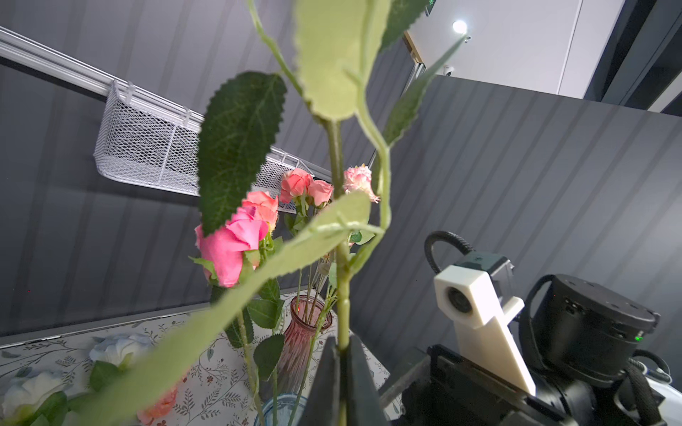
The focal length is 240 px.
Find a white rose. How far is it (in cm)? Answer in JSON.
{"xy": [119, 345], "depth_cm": 44.1}
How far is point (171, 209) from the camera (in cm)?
54.0
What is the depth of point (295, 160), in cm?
68.3
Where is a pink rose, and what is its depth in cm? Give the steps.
Pixel: (297, 179)
Edges: (281, 190), (310, 175)
Apparent span = √((310 - 281)² + (190 - 175)²) = 33 px
Physical span ≈ 7.1 cm
Distance = focal length · physical span / apparent span = 240 · 7.1 / 33 = 51.6 cm
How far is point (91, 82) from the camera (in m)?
0.362
